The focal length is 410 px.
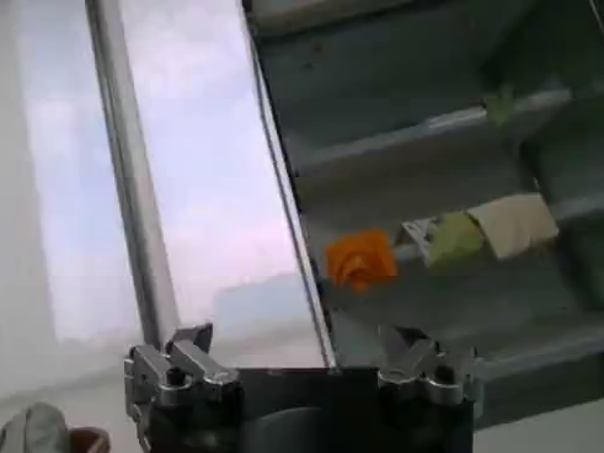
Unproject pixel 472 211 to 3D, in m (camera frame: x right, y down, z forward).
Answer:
(0.492, -0.044, 1.210)

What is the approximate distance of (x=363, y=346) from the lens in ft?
4.841

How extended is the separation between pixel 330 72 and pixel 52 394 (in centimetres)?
178.4

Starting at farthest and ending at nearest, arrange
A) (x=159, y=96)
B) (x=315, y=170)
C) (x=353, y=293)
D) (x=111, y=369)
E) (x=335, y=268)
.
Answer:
(x=159, y=96)
(x=111, y=369)
(x=353, y=293)
(x=315, y=170)
(x=335, y=268)

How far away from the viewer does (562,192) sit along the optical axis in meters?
1.489

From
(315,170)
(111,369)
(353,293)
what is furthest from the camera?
(111,369)

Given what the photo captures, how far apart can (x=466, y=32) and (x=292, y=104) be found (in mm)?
733

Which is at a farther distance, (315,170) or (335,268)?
(315,170)

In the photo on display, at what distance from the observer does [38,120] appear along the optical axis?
1.859 metres

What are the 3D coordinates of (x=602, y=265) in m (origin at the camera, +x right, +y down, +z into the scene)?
(0.991, 0.129, 1.408)

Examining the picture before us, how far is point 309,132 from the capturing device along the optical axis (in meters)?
1.634

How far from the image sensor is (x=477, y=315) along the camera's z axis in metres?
1.507

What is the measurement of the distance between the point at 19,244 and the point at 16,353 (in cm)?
48.5

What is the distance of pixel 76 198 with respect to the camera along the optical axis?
1795 millimetres

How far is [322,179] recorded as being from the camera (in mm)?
1418

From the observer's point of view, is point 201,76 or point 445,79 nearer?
point 445,79

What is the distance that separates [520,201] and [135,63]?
5.748 feet

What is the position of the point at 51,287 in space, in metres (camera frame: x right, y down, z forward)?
(-1.120, 0.271, 1.724)

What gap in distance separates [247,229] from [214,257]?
0.190m

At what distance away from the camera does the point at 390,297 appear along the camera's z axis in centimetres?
150.7

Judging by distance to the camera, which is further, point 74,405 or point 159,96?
point 159,96

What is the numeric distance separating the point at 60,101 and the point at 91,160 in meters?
0.350

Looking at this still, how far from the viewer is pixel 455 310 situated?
1.506 meters
